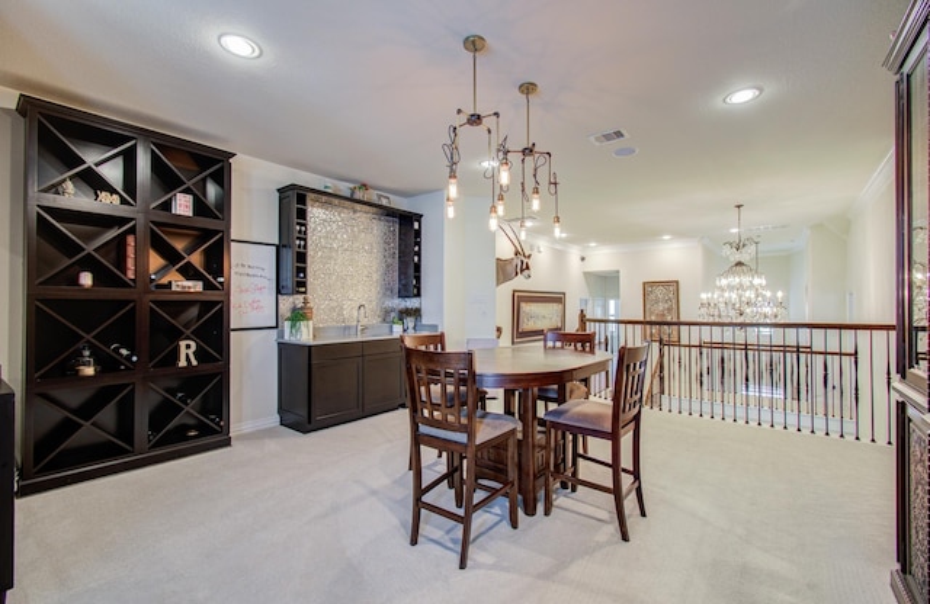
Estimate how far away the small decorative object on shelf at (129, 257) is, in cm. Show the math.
Endpoints: (130, 234), (129, 279)
Physical size: about 34.1 cm
Size in the image = sqrt((130 - 129)^2 + (279 - 234)^2) = 45 px
Focal length: about 420 px
Depth = focal length * physical size / size in the image = 420 * 34.1 / 45 = 318.3 cm
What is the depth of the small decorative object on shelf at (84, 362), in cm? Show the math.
Endpoints: (85, 343), (85, 377)
Physical size: about 23.4 cm
Size in the image = 377 - 343 = 34 px
Depth = focal length * physical size / size in the image = 420 * 23.4 / 34 = 289.1 cm
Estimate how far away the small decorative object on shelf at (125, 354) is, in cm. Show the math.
Endpoints: (110, 345), (137, 360)
Physical size: about 23.0 cm
Size in the image = sqrt((137 - 110)^2 + (360 - 345)^2) = 31 px
Depth = focal length * physical size / size in the image = 420 * 23.0 / 31 = 311.6 cm
